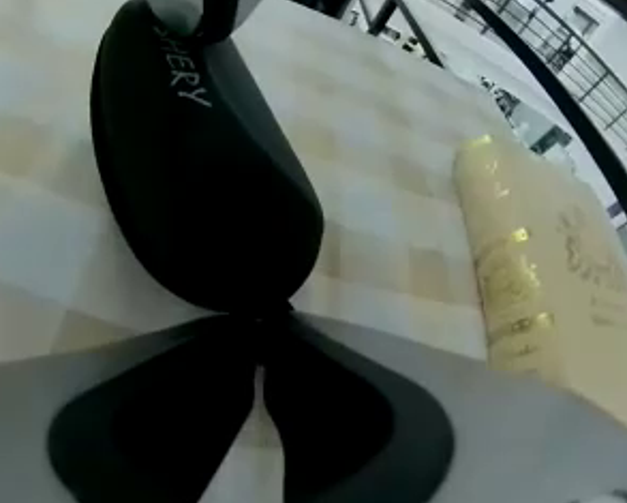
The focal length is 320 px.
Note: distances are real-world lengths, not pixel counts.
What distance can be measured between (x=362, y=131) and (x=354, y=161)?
0.033m

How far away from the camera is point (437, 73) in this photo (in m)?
0.332

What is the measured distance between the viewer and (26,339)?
0.085 metres

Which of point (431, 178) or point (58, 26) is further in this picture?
point (431, 178)

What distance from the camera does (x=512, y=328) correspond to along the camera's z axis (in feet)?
0.517

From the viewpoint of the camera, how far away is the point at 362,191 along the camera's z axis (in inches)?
7.33

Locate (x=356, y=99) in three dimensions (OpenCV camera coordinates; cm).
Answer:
(3.5, -11.3, 22.9)

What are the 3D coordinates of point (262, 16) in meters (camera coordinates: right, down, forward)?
(-0.040, -0.200, 0.226)

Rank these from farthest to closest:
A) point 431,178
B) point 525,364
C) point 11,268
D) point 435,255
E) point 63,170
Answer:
1. point 431,178
2. point 435,255
3. point 525,364
4. point 63,170
5. point 11,268

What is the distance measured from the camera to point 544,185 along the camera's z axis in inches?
8.07

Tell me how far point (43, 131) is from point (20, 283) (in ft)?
0.232

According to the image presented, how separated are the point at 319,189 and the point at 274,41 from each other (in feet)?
0.463

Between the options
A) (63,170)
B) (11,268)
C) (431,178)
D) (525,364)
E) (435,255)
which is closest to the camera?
(11,268)

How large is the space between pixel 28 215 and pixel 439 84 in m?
0.377

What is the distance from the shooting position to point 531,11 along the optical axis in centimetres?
337.5

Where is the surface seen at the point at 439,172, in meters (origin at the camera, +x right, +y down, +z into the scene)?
(0.095, -0.055, 0.232)

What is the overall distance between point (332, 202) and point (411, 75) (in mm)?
217

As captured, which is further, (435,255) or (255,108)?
(435,255)

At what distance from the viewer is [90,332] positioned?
97 mm

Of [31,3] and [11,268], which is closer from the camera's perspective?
[11,268]

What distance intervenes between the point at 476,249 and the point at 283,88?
16.1 cm

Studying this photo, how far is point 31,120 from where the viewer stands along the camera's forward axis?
0.106 meters

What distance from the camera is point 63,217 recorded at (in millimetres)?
103
